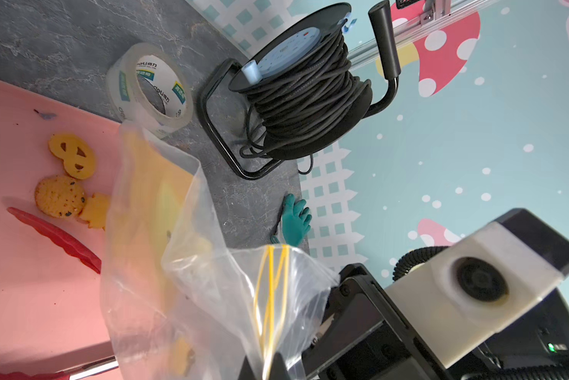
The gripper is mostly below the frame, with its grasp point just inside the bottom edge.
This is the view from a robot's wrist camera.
Measured from the camera, the tape roll seen at (142, 57) is 325 mm away.
In the photo, the tape roll seen at (142, 57) is found to the left of the gripper.
To bring the jaws onto the tape roll seen at (142, 57) vertically in the wrist view, the gripper should travel 116 mm up.
